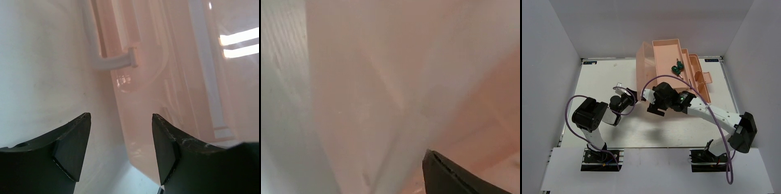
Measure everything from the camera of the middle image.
the spot at (270,54) vs the spot at (435,111) farther = The spot at (435,111)
less depth (the spot at (499,142) vs the spot at (279,104)) = The spot at (279,104)
the box wall at (416,39) camera depth = 343 millimeters
distance from the box wall at (416,39) to the spot at (435,111) = 78 millimeters
the spot at (269,14) depth value = 273 millimeters
true distance the spot at (499,142) to the spot at (279,104) = 235 millimeters
the spot at (337,95) observed depth = 314 millimeters
